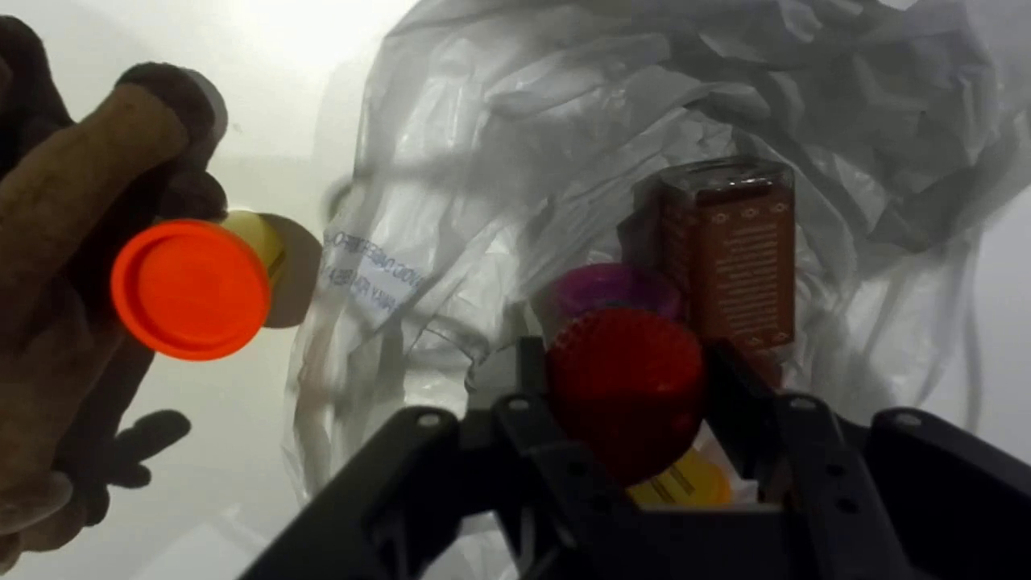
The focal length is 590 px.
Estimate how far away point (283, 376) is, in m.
0.286
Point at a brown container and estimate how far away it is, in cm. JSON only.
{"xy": [732, 265], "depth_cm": 23.3}
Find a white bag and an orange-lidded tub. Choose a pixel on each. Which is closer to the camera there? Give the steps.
White bag: at (572, 138), depth ≈ 23.7 cm
Orange-lidded tub: at (193, 291), depth ≈ 21.0 cm
Depths: 21.0 < 23.7
Answer: orange-lidded tub
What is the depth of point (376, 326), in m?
0.222
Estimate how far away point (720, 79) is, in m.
0.228
